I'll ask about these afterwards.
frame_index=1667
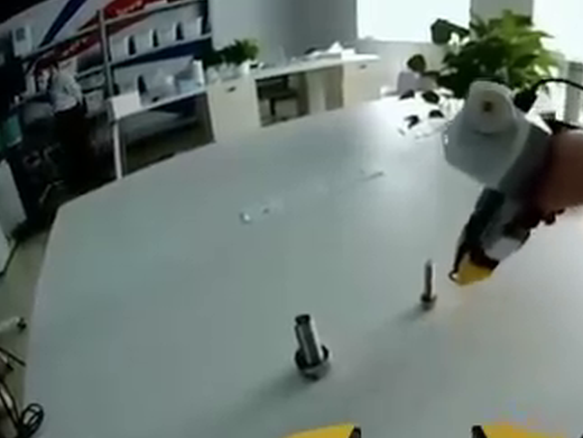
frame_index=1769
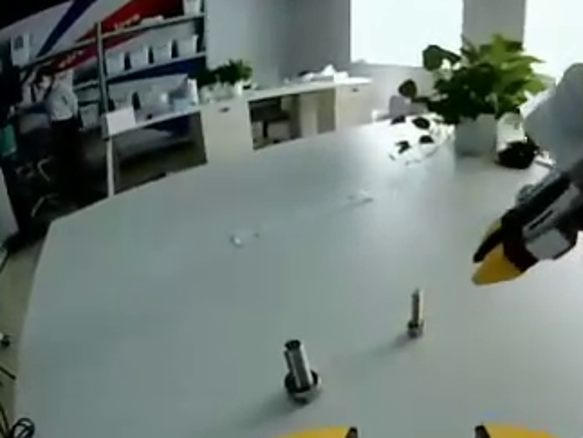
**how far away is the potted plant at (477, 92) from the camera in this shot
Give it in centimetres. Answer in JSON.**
{"estimate_cm": 84.7}

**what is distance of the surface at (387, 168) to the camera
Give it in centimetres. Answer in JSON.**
{"estimate_cm": 92.9}

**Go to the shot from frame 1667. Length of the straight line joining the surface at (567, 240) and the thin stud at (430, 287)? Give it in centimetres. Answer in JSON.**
{"estimate_cm": 25.5}

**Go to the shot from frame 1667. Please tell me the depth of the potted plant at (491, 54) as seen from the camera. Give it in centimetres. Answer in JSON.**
{"estimate_cm": 80.3}

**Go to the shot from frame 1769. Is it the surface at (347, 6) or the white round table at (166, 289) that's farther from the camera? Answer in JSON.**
{"estimate": "surface at (347, 6)"}

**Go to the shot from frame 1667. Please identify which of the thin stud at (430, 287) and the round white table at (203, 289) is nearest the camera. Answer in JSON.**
{"estimate": "thin stud"}

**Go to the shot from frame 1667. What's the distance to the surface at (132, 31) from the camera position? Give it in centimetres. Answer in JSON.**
{"estimate_cm": 461.5}

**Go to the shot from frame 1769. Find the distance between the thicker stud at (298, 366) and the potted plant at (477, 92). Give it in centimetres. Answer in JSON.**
{"estimate_cm": 82.6}

